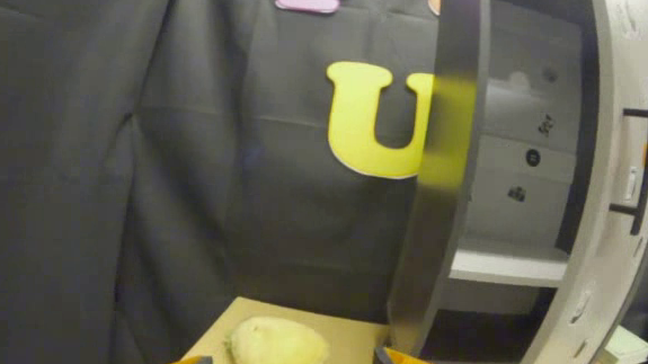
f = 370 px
Which lies at the greater depth: pixel (496,127) or pixel (449,360)?

pixel (496,127)

Out of pixel (62,32) and pixel (428,50), which one is the farther away?

pixel (428,50)

camera distance: pixel (87,74) less than pixel (106,272)? (yes/no)

Yes

From this vantage point, how far off is pixel (585,74) in inches?

27.0

